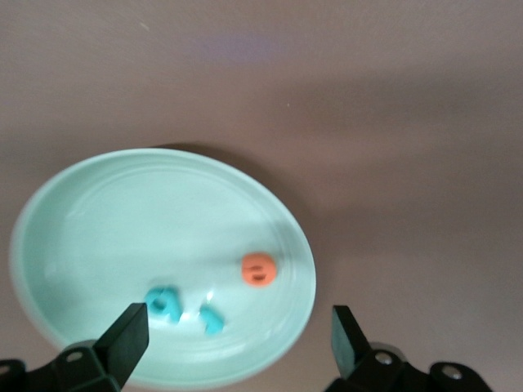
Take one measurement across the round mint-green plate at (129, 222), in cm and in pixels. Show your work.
True size ≈ 19.5 cm
Edges: (28, 202), (301, 331)
Size in the image = sqrt((301 - 28)^2 + (331 - 202)^2) = 302 px
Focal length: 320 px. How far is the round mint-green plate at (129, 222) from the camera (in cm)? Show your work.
Distance = focal length * true size / size in the image = 320 * 19.5 / 302 = 20.7 cm
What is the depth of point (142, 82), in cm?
18.2
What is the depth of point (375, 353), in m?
0.11
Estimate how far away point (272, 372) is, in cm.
28.6
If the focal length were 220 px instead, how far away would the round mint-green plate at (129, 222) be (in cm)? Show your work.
Distance = focal length * true size / size in the image = 220 * 19.5 / 302 = 14.2 cm
